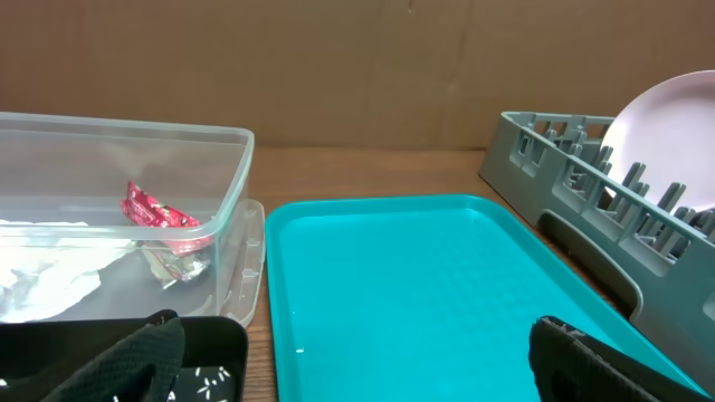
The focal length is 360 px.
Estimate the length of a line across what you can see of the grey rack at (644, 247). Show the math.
Real size ≈ 13.2 cm
Opposite edges: (592, 269), (676, 183)
Apparent size = √((676 - 592)² + (269 - 183)²) = 120 px
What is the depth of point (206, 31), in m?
0.503
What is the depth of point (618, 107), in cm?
69.3
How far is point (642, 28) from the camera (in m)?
0.620
